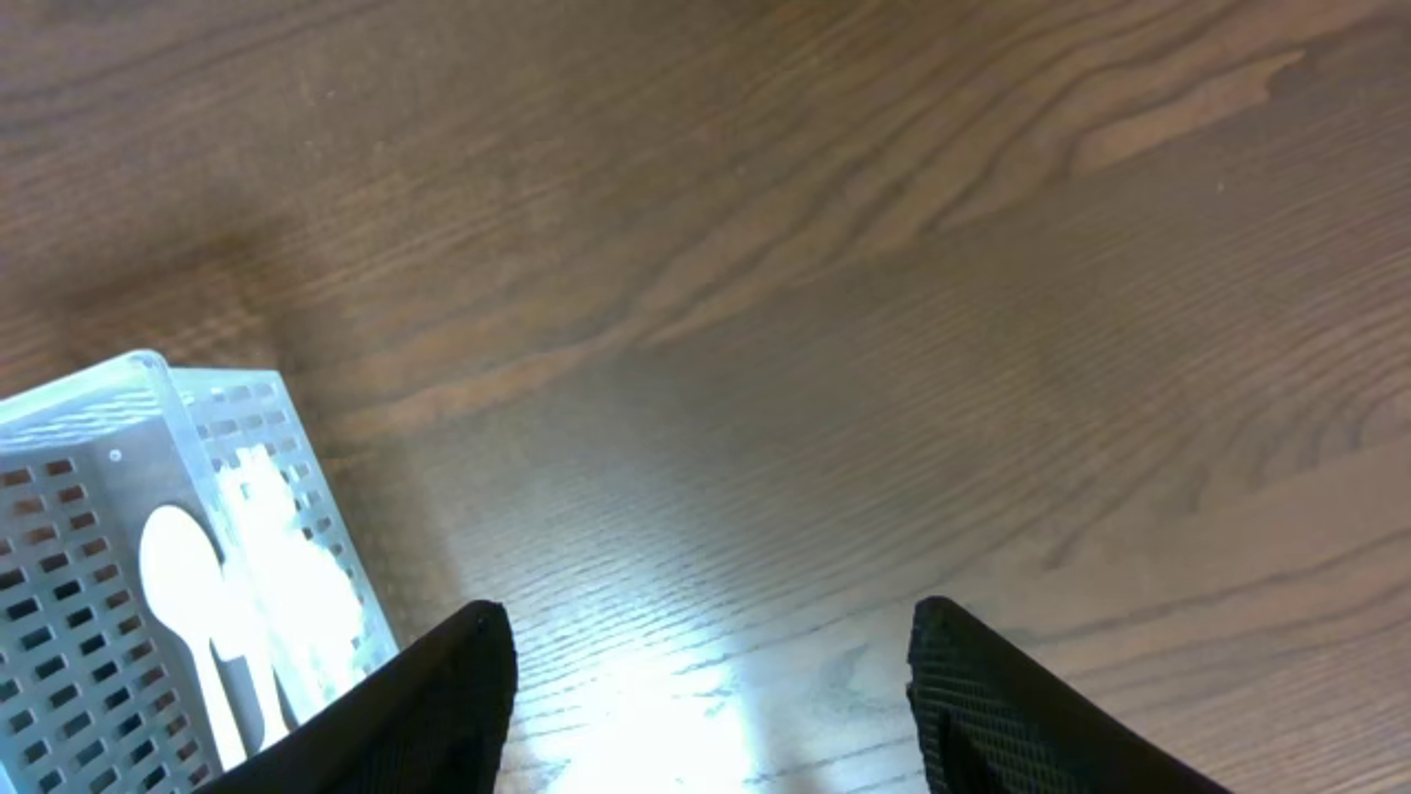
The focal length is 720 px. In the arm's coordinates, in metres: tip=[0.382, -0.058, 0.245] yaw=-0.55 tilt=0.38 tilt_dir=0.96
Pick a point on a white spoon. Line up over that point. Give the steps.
White spoon: pixel (184, 583)
Going straight down, the gripper lands at: (687, 436)
Gap right in the image: about -0.247 m
Gap up in the image: about -0.074 m
Image right, in the arm's axes = (cos(yaw), sin(yaw)) = (cos(-0.55), sin(-0.55)) = (0.853, -0.523)
Image up, in the arm's axes = (-sin(yaw), cos(yaw)) = (0.523, 0.853)
Move = gap right * image right + gap up * image up = -0.247 * (0.853, -0.523) + (-0.074) * (0.523, 0.853) = (-0.249, 0.066) m
New position = tip + move = (0.382, -0.058) + (-0.249, 0.066) = (0.133, 0.008) m
Length of the move = sqrt((-0.249)^2 + 0.066^2) = 0.258 m
Lined up before the move (within 0.02 m)? 0.258 >= 0.02, so no
